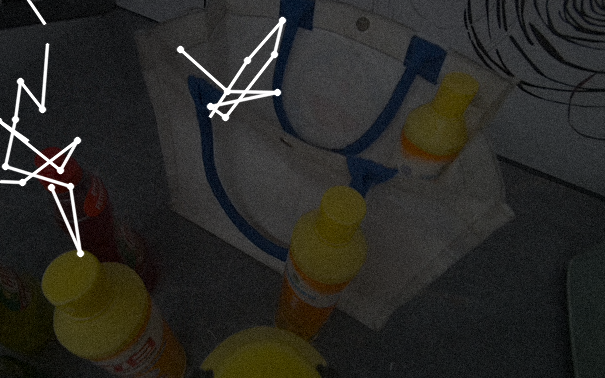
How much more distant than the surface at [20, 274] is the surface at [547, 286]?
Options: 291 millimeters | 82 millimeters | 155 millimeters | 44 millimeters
155 millimeters
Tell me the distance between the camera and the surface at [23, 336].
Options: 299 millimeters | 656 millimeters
299 millimeters
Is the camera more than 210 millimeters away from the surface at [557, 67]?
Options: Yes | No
Yes
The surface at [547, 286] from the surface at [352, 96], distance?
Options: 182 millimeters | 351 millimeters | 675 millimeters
351 millimeters
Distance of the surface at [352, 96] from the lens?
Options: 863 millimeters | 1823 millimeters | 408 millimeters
408 millimeters
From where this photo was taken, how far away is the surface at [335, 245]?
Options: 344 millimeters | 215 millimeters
215 millimeters
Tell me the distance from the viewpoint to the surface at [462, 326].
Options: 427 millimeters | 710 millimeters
427 millimeters
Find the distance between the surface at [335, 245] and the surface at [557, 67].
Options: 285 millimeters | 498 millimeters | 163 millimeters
498 millimeters
